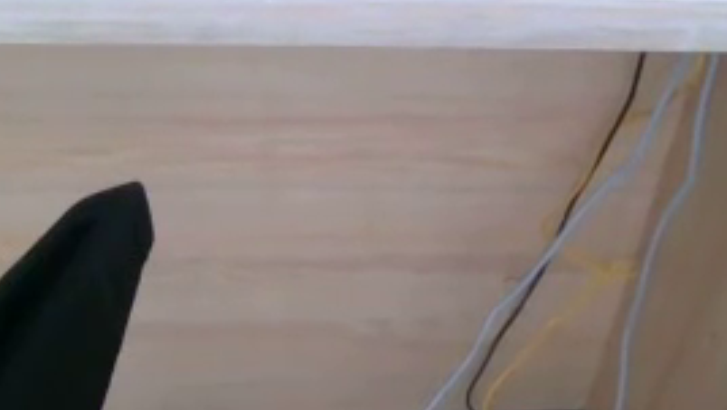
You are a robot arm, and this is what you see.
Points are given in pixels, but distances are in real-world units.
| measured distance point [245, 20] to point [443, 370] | 100.1 cm |
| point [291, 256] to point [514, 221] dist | 25.1 cm |
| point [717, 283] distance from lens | 80.2 cm |
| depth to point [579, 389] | 117.9 cm |
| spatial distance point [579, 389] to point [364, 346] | 30.4 cm |
